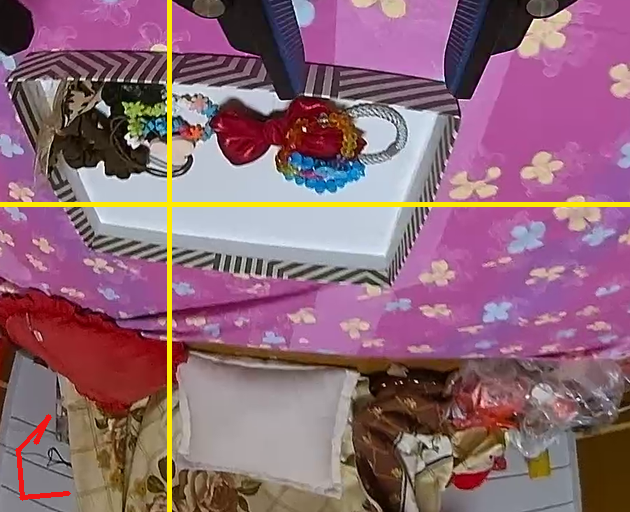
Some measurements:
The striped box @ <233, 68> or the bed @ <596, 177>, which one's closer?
the striped box
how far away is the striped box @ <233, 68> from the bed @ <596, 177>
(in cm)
approximately 31.8 cm
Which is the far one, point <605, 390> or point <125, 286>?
point <605, 390>
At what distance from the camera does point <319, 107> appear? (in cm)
approximately 26.8 cm
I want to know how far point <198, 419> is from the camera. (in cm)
approximately 95.7 cm
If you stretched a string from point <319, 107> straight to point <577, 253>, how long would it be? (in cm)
approximately 35.3 cm
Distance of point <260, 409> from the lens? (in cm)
approximately 91.1 cm
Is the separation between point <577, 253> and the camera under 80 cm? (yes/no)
yes
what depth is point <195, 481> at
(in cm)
approximately 98.0 cm
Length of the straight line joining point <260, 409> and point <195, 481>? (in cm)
approximately 32.4 cm
